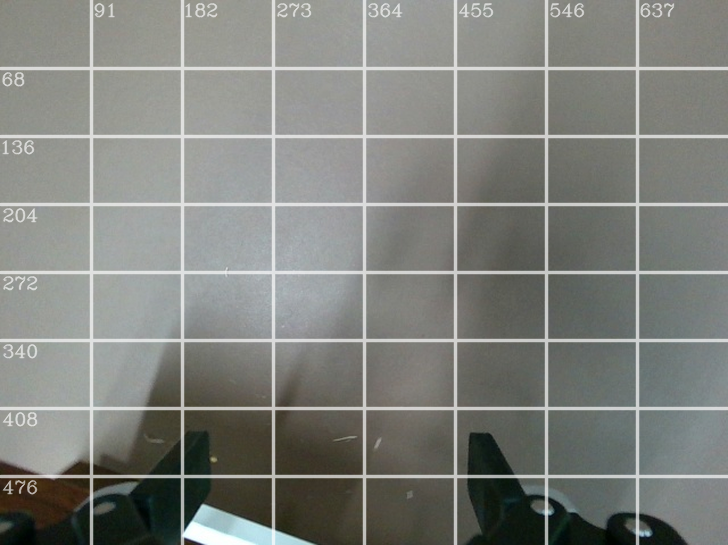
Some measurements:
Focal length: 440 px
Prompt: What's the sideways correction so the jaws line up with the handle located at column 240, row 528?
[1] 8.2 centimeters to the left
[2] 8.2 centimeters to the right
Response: [1]

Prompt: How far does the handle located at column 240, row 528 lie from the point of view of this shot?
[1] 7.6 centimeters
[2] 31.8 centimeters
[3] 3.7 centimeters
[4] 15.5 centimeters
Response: [2]

